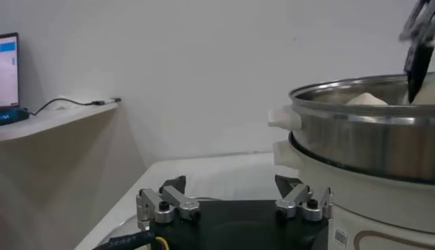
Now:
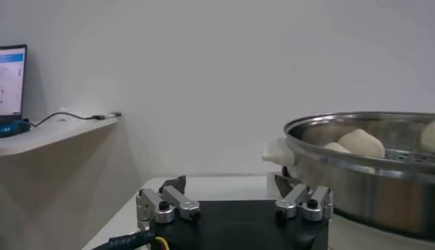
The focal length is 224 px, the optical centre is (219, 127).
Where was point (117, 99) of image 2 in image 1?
[116, 84]
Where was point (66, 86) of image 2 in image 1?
[62, 74]
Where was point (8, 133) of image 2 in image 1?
[6, 121]
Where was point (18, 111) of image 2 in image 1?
[16, 101]
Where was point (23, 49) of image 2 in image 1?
[14, 38]
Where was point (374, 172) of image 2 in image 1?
[385, 121]
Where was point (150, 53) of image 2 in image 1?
[145, 34]
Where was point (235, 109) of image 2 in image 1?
[236, 87]
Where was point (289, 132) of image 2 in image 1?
[295, 97]
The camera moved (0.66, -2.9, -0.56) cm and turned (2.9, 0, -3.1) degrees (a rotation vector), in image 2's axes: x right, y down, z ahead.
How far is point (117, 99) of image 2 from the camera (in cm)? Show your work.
In image 1: (116, 84)
Lens distortion: small
Corrected for the turn = (116, 84) rotated by (-2.9, 0, 3.1) degrees = (119, 90)
Shift in y = 90 - 99 = -9 px, too small to triangulate
Depth by eye ≈ 71.8 cm
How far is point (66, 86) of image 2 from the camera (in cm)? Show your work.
In image 1: (62, 74)
Lens distortion: small
Corrected for the turn = (62, 74) rotated by (-2.9, 0, 3.1) degrees = (67, 78)
Shift in y = 78 - 86 = -8 px, too small to triangulate
Depth by eye ≈ 73.5 cm
